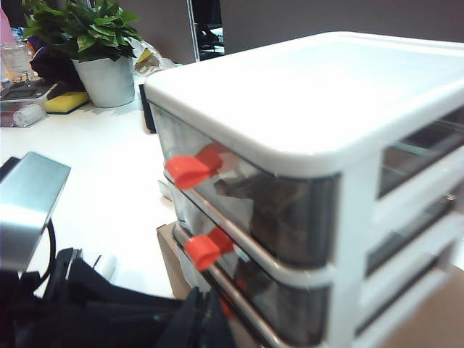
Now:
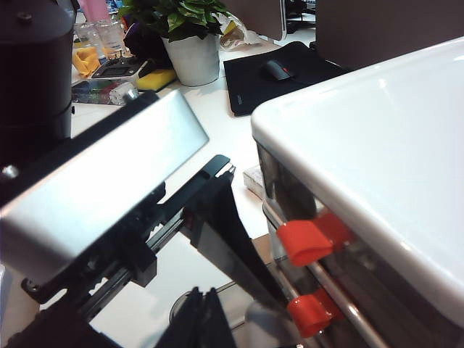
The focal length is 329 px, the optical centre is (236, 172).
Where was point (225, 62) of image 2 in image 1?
[140, 85]
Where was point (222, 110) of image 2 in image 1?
[138, 128]
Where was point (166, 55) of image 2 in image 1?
[77, 77]
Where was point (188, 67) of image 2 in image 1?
[101, 88]
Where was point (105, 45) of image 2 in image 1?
[9, 69]
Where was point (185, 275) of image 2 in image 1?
hidden
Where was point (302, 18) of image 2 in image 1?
[214, 50]
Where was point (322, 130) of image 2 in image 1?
[192, 84]
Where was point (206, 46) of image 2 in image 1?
[119, 68]
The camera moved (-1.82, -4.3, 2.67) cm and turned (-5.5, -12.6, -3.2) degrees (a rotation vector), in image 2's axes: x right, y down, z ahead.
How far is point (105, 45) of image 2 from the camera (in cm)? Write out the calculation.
Match in image 1: (9, 69)
Lens distortion: small
Corrected for the turn = (9, 69) rotated by (5.5, 12.6, 3.2) degrees = (104, 37)
Parallax in y = 37 - 45 = -8 px, too small to triangulate
Estimated depth ≈ 127.2 cm
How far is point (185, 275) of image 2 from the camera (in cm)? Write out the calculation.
Match in image 1: hidden, so can't triangulate
Estimated depth ≈ 40.1 cm
